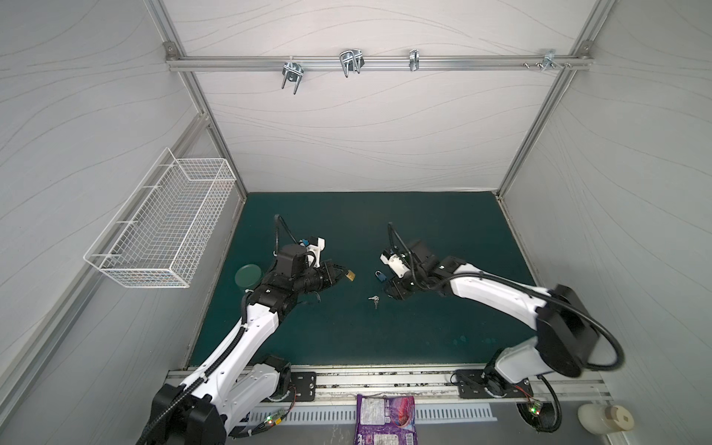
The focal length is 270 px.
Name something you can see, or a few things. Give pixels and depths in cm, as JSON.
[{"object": "metal ring clamp", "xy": [414, 63], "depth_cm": 79.7}, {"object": "white cable duct", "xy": [258, 417], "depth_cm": 70.9}, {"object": "purple snack bag", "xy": [377, 418], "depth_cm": 68.8}, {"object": "white wire basket", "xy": [160, 237], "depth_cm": 69.8}, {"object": "aluminium top rail", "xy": [176, 63], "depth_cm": 78.9}]
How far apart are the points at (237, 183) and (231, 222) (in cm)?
17.3
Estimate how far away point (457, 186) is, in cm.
123.1
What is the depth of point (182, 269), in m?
0.585
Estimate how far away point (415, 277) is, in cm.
66.9
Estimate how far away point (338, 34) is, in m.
0.779
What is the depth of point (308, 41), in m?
0.800
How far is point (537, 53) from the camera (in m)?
0.843
